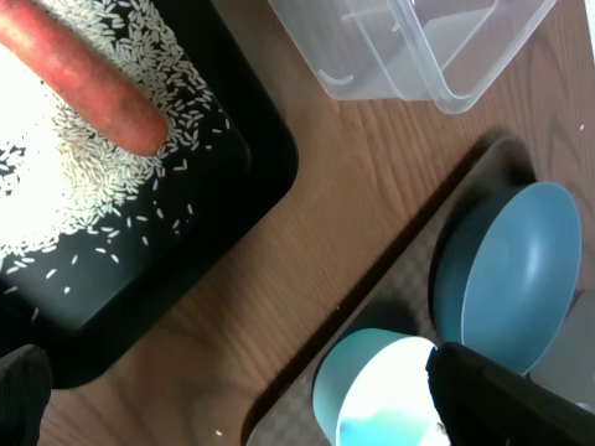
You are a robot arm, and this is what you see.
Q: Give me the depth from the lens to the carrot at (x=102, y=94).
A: 189mm
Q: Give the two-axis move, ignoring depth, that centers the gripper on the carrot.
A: Left by 65mm and up by 44mm
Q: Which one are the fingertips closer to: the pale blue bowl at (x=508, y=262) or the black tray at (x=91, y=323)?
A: The black tray
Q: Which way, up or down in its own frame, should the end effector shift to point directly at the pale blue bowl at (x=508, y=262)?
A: Down
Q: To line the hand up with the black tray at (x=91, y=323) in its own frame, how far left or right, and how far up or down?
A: Left by 87mm and down by 83mm
